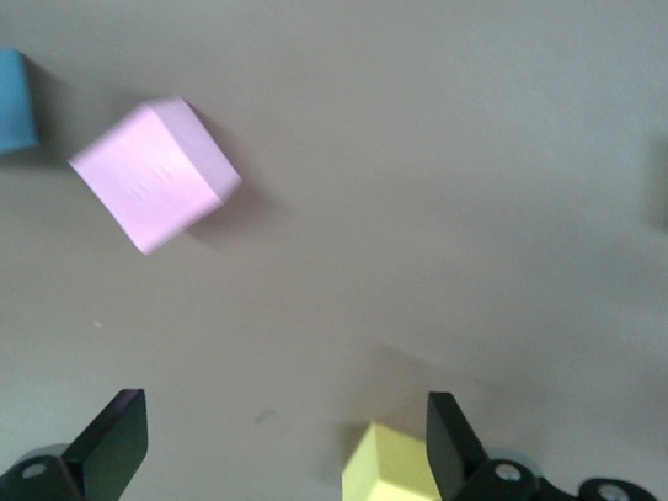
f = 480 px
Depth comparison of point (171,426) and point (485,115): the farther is point (171,426).
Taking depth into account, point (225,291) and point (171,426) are 5 inches apart.
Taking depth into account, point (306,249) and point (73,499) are 10 inches apart.
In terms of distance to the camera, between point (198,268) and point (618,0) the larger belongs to point (198,268).
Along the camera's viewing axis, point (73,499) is 3 inches out.
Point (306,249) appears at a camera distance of 14 inches.
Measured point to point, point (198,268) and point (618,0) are 13 inches apart.
